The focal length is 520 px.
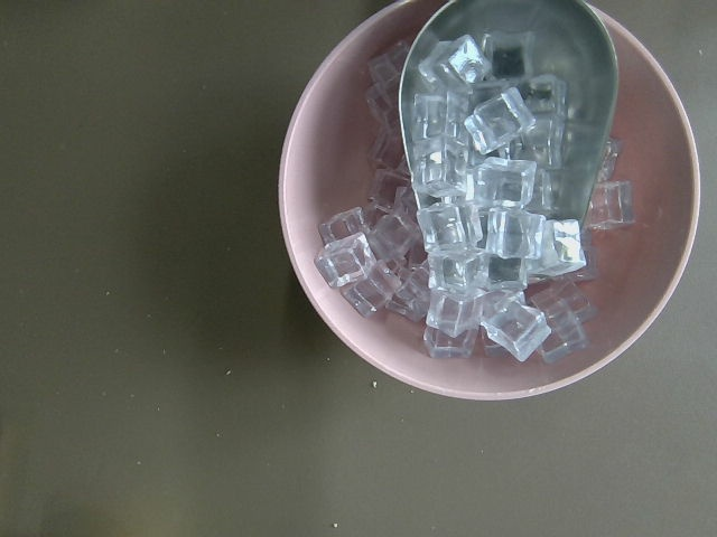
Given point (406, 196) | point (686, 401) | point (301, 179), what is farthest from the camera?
point (686, 401)

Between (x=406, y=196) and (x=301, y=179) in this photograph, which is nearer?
(x=301, y=179)

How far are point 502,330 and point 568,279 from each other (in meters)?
0.068

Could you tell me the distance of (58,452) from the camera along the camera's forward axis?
35.2 centimetres

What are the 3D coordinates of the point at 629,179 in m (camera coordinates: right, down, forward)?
(0.148, -0.048, 0.286)

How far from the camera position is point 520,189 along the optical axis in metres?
0.244

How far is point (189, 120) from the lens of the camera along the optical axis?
1.134 ft

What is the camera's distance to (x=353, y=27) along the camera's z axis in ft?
1.123

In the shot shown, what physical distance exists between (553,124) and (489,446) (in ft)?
0.690

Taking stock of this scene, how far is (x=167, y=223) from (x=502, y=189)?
0.221 m

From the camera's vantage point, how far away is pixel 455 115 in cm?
25.0

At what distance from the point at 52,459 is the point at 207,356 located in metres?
0.129

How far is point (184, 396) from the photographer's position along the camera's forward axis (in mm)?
349

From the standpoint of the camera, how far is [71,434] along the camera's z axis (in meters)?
0.351

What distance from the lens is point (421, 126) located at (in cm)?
25.0

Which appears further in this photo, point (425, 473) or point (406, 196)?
point (425, 473)

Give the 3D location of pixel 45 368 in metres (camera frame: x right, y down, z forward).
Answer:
(-0.214, 0.069, 0.351)

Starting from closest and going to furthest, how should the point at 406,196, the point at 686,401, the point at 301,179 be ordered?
1. the point at 301,179
2. the point at 406,196
3. the point at 686,401

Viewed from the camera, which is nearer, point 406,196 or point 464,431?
point 406,196

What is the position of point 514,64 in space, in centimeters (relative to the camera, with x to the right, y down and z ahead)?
(7.5, -9.9, 25.2)

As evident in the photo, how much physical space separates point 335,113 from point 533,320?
0.492 feet

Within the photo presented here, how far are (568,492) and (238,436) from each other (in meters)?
0.223

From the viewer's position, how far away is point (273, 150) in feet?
1.131
